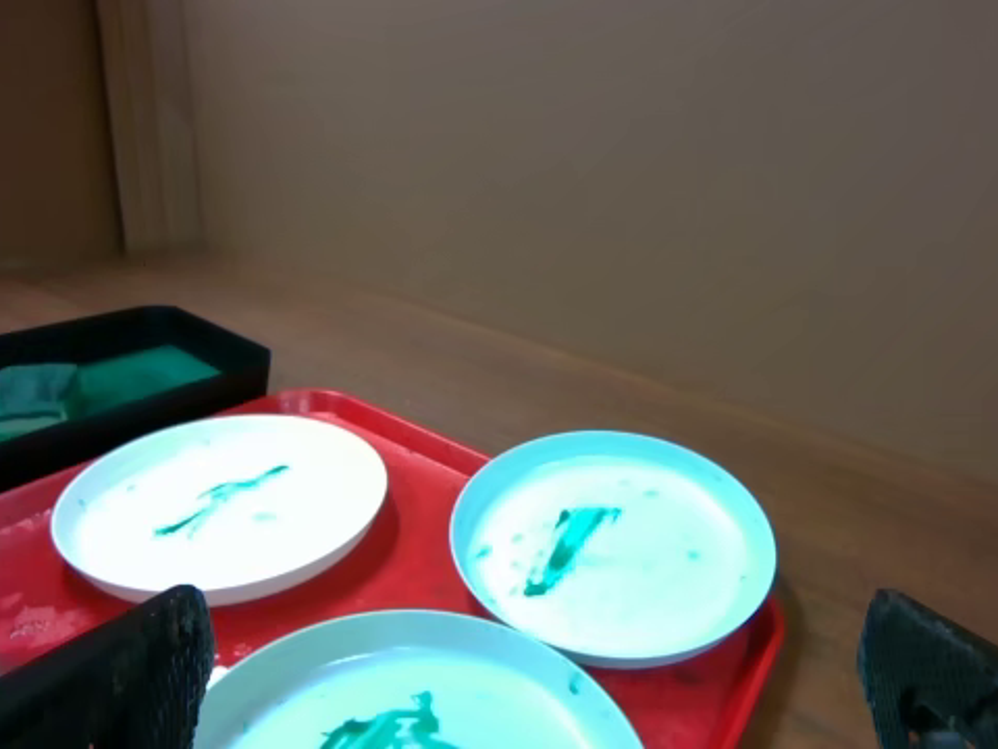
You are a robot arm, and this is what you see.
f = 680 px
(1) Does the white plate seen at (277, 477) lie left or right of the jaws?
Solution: left
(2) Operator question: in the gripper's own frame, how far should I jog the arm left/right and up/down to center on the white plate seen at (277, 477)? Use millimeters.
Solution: 176 to the left, 181 down
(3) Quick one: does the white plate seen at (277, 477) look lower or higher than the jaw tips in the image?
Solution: higher
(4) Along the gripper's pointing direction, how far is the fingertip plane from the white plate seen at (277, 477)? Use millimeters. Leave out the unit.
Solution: 309
